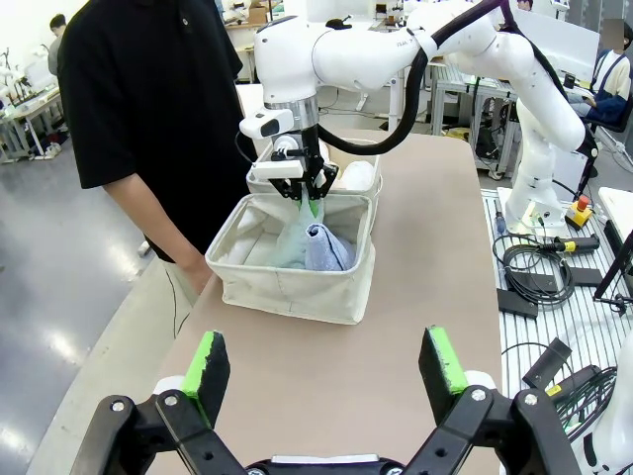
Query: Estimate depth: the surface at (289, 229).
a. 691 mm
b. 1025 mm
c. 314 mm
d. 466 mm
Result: a
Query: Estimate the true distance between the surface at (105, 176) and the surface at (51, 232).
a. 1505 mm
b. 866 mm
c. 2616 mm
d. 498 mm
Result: c
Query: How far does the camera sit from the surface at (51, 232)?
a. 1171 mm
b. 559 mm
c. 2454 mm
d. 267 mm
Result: c
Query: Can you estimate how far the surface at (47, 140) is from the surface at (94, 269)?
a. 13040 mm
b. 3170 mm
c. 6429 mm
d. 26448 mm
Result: b
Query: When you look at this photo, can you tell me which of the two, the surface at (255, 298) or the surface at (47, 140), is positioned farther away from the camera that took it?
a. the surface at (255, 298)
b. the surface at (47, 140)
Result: b
